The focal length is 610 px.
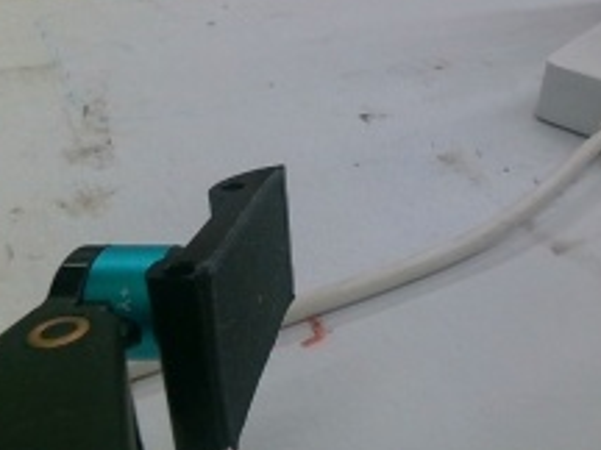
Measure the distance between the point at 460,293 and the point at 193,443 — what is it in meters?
0.127

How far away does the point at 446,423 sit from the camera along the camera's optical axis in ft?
0.503

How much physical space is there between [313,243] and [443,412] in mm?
79

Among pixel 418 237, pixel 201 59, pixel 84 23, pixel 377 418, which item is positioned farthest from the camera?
pixel 84 23

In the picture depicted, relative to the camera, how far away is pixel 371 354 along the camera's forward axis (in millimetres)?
173

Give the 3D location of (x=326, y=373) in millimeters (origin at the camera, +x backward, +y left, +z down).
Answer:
(-169, -8, 41)

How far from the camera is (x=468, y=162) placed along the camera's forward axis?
0.252 meters

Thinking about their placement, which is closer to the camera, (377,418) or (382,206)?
(377,418)

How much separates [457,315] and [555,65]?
0.482ft

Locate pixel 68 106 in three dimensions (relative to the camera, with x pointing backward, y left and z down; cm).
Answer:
(-30.2, 10.5, -5.5)

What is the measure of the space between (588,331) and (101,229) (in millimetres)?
166

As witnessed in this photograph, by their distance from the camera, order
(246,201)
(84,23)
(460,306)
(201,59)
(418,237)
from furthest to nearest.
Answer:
(84,23), (201,59), (418,237), (460,306), (246,201)

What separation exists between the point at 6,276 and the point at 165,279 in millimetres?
151

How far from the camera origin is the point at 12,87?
319 millimetres

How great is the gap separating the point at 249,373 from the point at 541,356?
11.0 cm

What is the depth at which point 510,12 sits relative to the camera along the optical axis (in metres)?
0.417

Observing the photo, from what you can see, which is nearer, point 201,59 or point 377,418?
point 377,418

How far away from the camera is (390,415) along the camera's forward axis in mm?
157

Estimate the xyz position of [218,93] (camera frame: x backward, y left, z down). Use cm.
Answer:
(-31.1, 3.9, -6.6)

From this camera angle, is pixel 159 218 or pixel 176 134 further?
pixel 176 134

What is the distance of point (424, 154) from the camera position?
259 mm

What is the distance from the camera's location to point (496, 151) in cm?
26.0

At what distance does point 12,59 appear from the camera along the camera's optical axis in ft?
1.142
